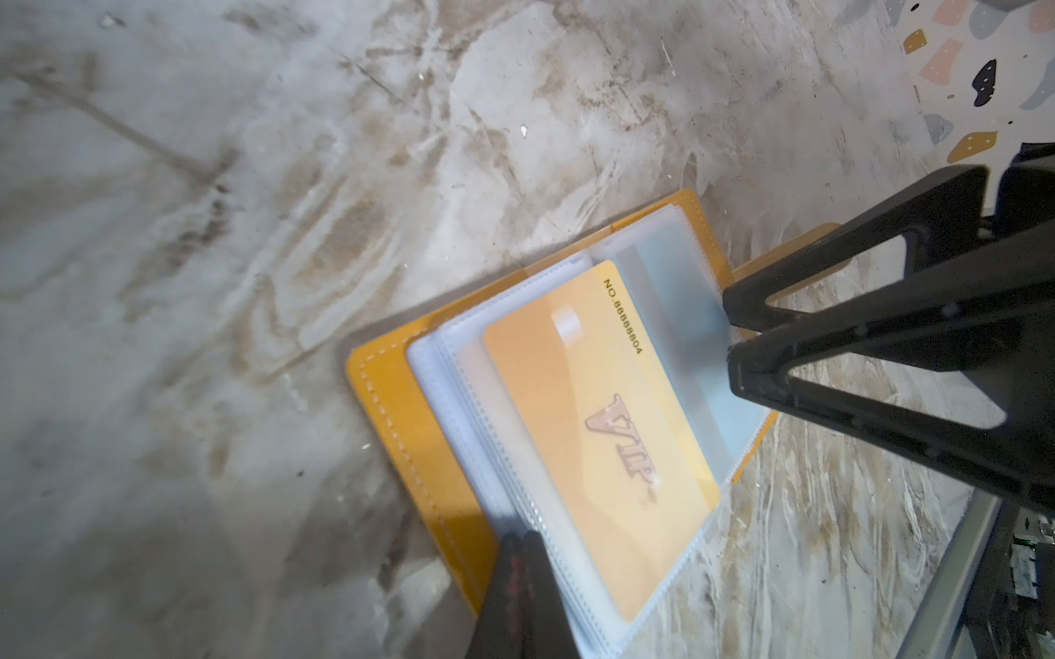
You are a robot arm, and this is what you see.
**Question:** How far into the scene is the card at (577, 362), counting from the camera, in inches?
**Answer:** 4.3 inches

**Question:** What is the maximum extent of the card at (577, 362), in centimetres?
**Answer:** 8.7 centimetres

